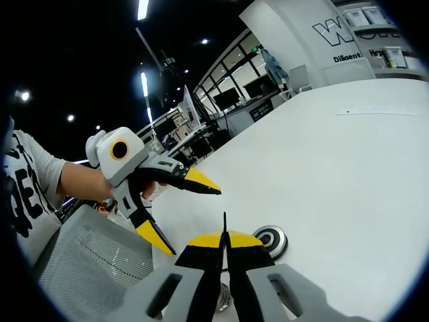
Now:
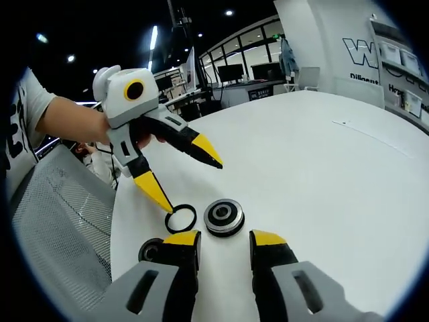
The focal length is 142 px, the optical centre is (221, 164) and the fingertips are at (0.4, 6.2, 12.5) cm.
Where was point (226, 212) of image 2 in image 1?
[270, 239]
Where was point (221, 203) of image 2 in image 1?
[263, 231]
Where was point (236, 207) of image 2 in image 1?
[278, 231]
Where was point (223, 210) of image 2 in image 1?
[266, 238]
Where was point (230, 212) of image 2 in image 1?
[273, 238]
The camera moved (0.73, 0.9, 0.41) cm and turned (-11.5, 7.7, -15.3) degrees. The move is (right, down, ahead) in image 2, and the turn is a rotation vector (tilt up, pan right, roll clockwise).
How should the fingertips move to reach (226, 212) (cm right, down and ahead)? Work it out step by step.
Match in image 1: (270, 239)
Lens distortion: too large to triangulate
Depth ≈ 14.1 cm
Right of the camera ≈ 0.6 cm
Down from the camera ≈ 5.0 cm
From the fingertips = (right, down, depth) − fingertips = (0.6, 5.0, 14.1) − (0.4, 6.2, 12.5) = (0.2, -1.2, 1.6) cm
Would closing now pinch that exact spot? no
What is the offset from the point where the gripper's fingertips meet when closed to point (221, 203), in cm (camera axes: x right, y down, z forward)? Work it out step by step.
Match in image 1: (263, 231)
Lens distortion: too large to triangulate
Depth ≈ 15.2 cm
Right of the camera = (x − centre x) × depth ÷ focal length = (221 − 221) × 15.2 ÷ 142 = 0.0 cm
Down from the camera = (y − centre y) × depth ÷ focal length = (203 − 164) × 15.2 ÷ 142 = 4.2 cm
From the fingertips = (right, down, depth) − fingertips = (0.0, 4.2, 15.2) − (0.4, 6.2, 12.5) = (-0.4, -2.0, 2.7) cm
Would closing now pinch that exact spot? no
